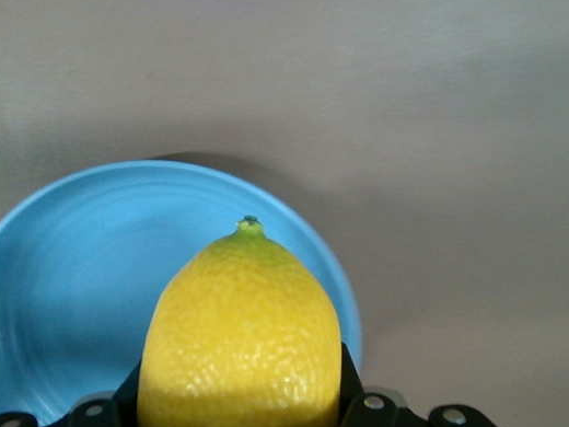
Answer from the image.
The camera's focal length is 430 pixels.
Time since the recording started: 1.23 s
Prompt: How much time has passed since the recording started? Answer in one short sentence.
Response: 1.23 s have passed since the recording started.

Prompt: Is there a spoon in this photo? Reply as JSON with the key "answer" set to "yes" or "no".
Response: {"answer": "no"}

Prompt: Give me the direct distance from the blue plate at (55, 281) to the point at (58, 277). Tell me briefly.
Response: About 0.3 cm apart.

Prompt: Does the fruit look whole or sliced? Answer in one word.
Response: Whole

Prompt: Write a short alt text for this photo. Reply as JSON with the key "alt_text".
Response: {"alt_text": "A yellow lemon at a black gripper, with a round blue dish on a grey surface behind it"}

